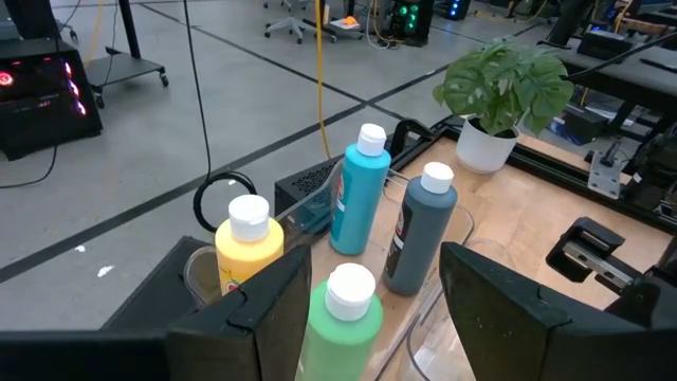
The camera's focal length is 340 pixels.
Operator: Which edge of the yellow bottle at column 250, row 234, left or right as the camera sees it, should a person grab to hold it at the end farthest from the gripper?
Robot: left
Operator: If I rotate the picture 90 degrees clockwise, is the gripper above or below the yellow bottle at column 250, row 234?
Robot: below
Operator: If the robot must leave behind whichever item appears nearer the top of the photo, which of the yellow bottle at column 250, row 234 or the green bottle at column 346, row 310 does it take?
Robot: the green bottle
